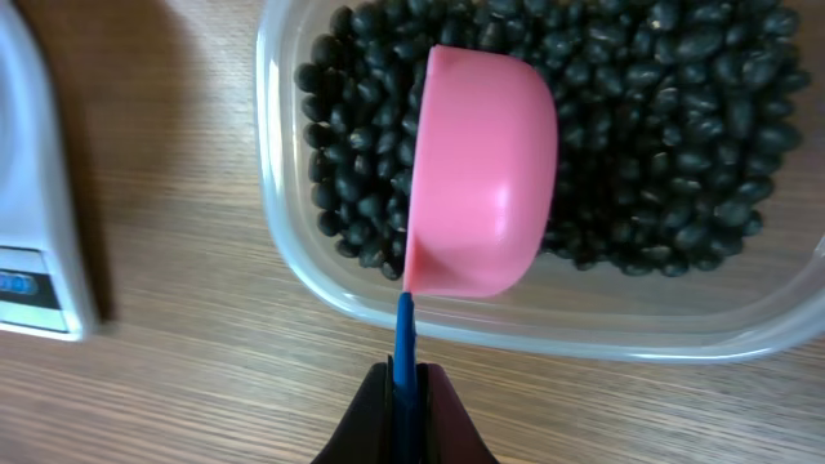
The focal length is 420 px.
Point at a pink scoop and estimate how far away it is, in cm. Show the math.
Pixel: (487, 133)
Opposite edges: (414, 168), (553, 184)
Apparent size = √((553 - 414)² + (184 - 168)²) = 140 px
Physical size ≈ 3.6 cm
Depth = focal length × physical size / apparent size = 420 × 3.6 / 140 = 10.8 cm
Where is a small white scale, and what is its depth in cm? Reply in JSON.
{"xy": [47, 302], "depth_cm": 24.6}
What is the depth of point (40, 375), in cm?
29.0
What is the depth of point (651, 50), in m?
0.128
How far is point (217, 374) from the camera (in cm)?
24.8
